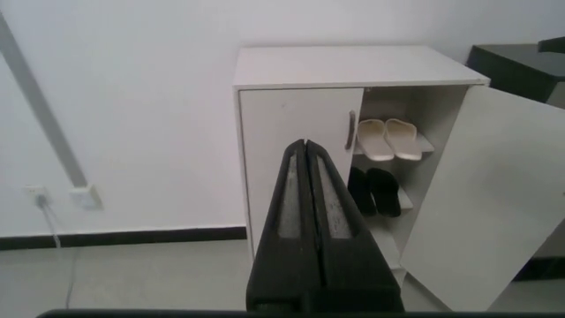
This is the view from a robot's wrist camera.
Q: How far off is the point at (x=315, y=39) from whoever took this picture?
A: 0.714 meters
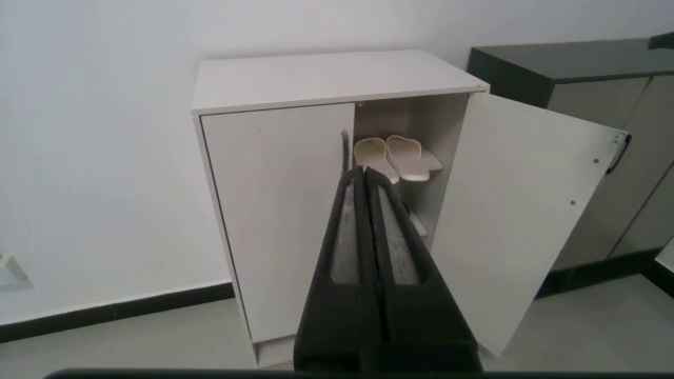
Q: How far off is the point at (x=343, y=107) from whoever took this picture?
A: 0.528 meters
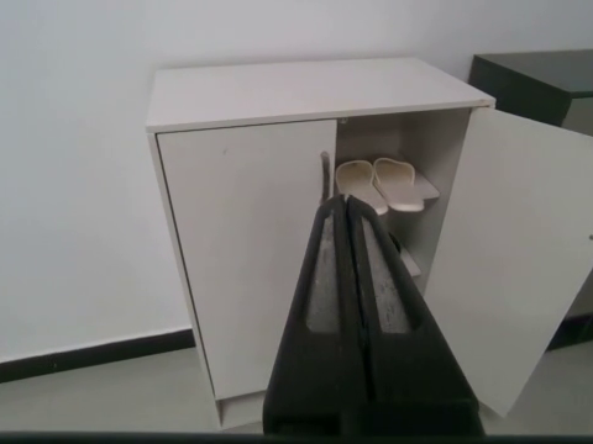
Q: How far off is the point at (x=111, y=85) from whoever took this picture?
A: 0.684 meters
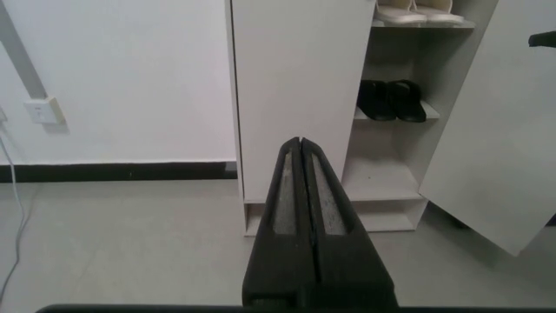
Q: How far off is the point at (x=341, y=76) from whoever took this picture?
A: 0.519 meters
